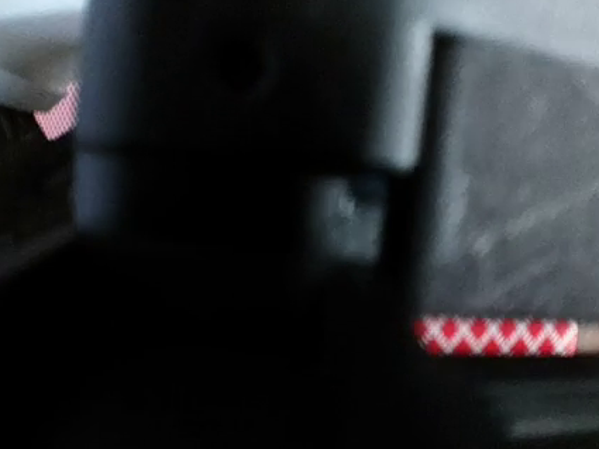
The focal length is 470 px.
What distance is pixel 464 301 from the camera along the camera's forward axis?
27 mm

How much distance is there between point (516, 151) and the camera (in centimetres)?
2.6

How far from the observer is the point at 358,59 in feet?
0.08

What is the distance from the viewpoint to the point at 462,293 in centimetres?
2.7

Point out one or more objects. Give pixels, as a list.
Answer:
- red-and-white zigzag strip [492, 335]

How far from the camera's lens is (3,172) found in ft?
0.23

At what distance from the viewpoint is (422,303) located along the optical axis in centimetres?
2.7

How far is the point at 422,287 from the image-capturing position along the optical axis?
1.07 inches

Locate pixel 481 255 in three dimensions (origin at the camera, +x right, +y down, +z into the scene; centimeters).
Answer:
(1.1, 0.2, 2.7)

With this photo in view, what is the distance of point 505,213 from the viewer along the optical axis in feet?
0.09
